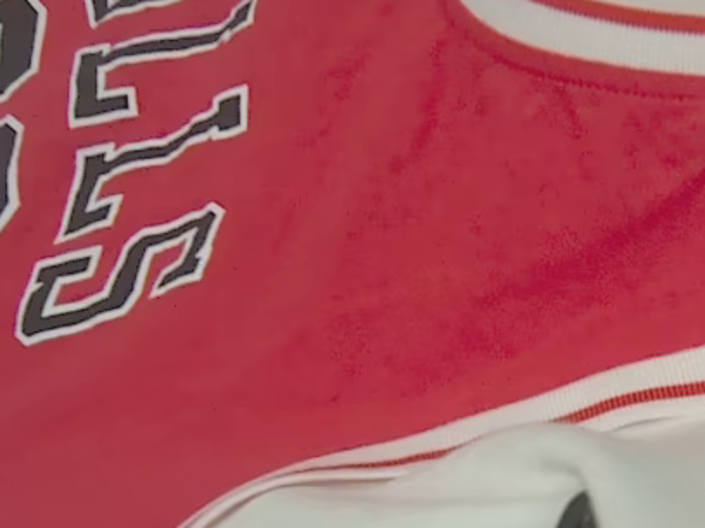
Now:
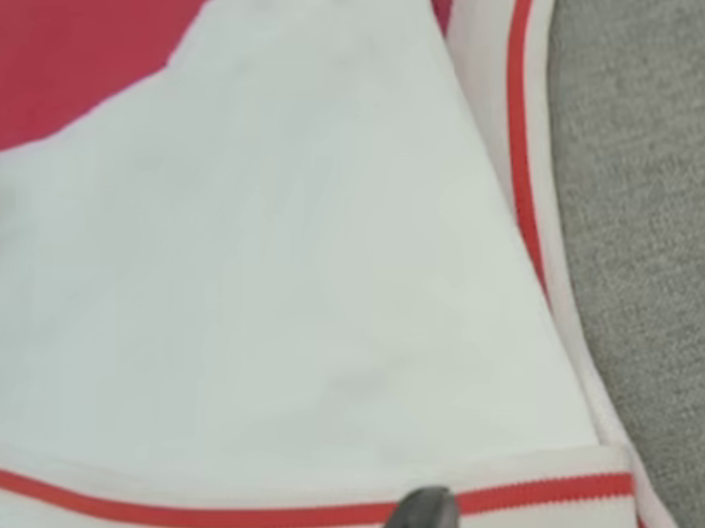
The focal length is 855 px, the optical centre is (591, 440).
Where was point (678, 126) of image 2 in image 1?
out of view
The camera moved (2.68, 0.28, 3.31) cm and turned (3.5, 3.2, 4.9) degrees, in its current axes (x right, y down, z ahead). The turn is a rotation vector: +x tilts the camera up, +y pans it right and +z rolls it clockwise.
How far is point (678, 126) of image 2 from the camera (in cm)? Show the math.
In image 1: out of view, so can't triangulate
Depth: about 15.4 cm
